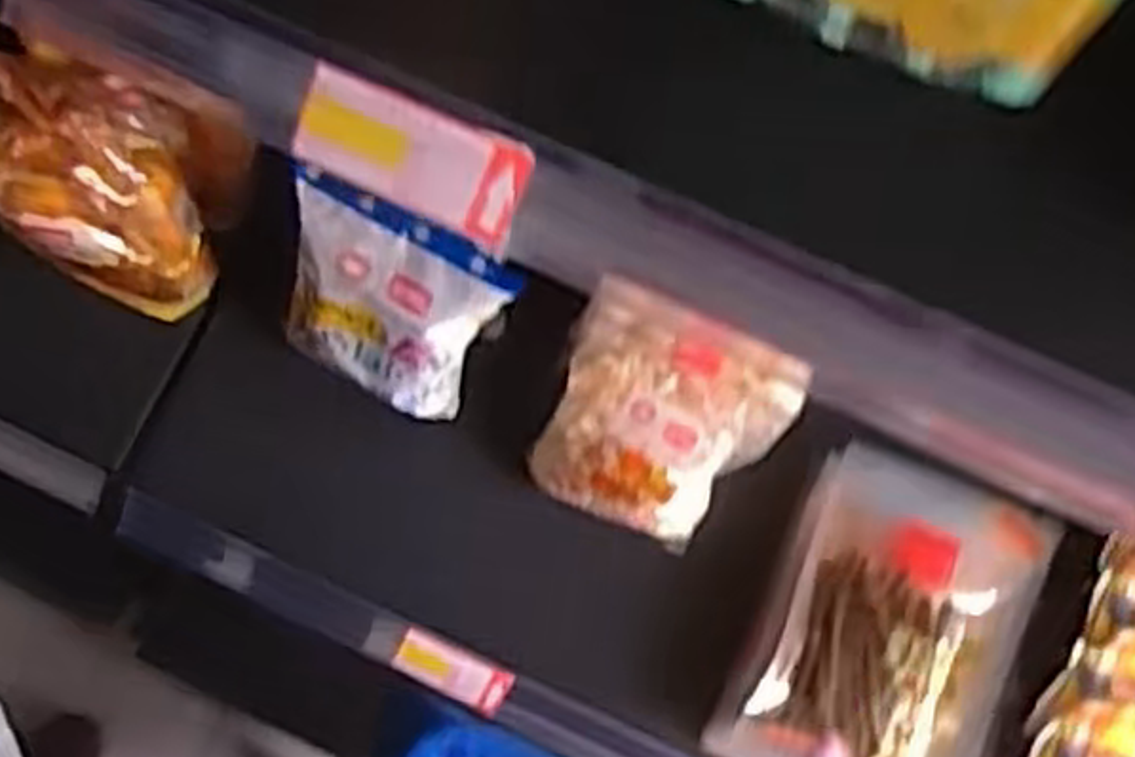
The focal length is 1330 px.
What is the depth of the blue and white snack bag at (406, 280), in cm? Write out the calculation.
Edge pixels: (294, 170), (522, 288)
True size ≈ 20.0 cm
Size in the image = √((522 − 294)² + (288 − 170)²) = 257 px
Depth = focal length × true size / size in the image = 1330 × 20.0 / 257 = 103.5 cm
